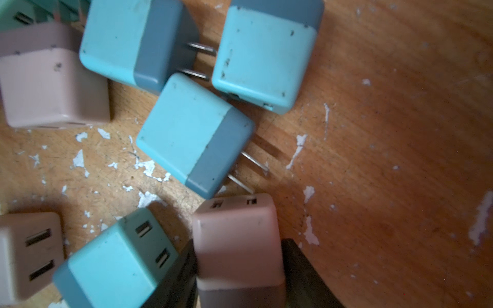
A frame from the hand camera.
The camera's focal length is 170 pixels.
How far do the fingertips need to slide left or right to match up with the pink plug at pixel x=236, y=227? left 0.003 metres
